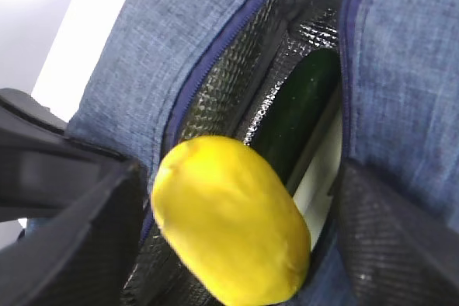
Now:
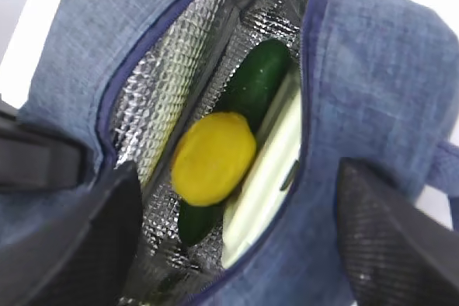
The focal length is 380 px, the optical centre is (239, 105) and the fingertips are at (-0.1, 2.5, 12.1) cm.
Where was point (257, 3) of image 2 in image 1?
[306, 13]
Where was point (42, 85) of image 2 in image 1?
[101, 88]
